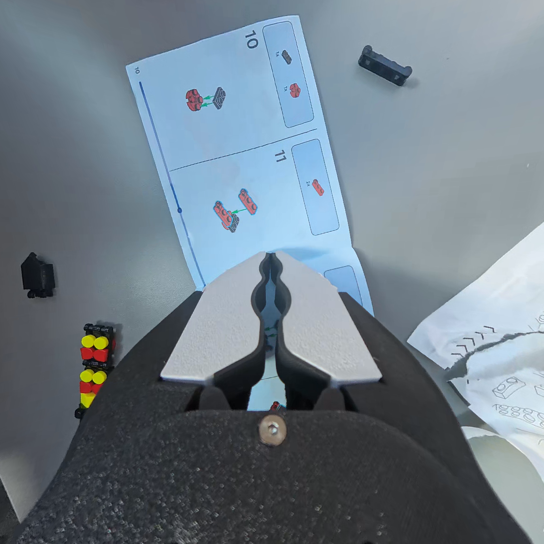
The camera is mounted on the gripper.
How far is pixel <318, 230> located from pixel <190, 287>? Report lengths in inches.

3.6 inches.

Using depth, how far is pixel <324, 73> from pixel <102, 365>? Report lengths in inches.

8.9 inches.

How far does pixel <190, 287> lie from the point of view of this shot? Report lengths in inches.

5.9 inches.

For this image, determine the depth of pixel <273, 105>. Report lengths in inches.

5.3 inches.

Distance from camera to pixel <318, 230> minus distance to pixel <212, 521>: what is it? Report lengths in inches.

4.1 inches.

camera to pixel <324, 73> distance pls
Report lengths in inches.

5.2 inches.

